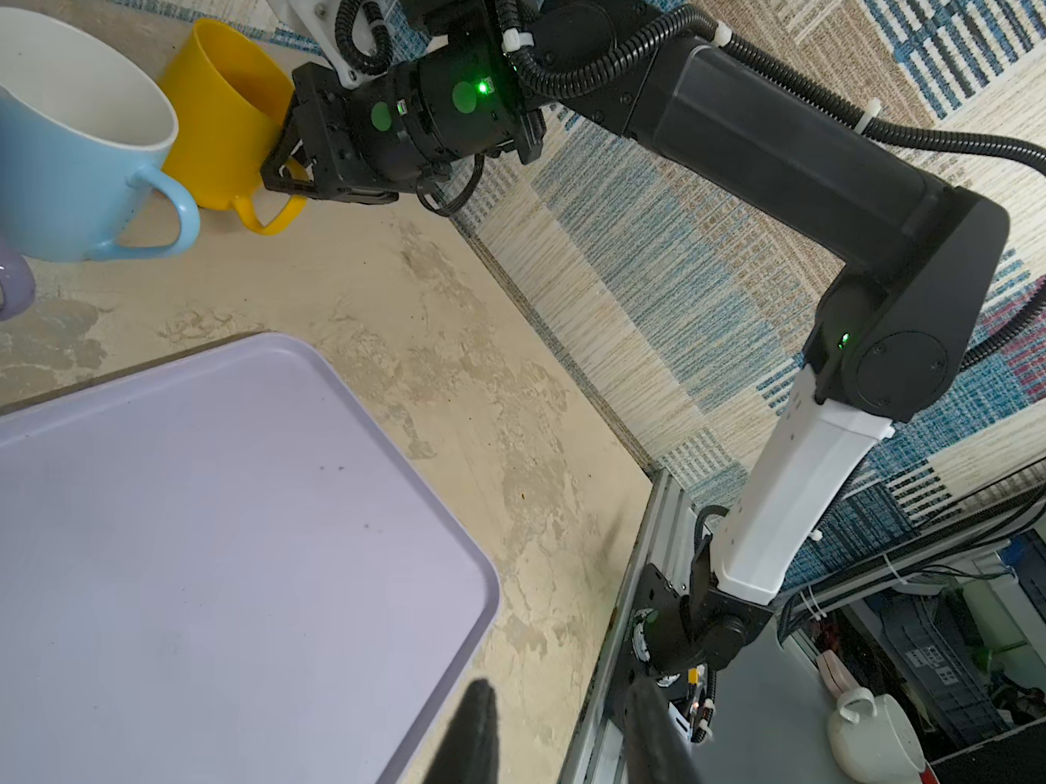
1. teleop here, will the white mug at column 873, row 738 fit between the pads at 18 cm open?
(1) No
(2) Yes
(2)
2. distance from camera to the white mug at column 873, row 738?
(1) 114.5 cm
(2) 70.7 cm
(2)
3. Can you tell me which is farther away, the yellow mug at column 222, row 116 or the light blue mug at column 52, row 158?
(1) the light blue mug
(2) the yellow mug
(2)
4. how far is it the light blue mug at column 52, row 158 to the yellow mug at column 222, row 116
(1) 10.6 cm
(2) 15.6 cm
(1)
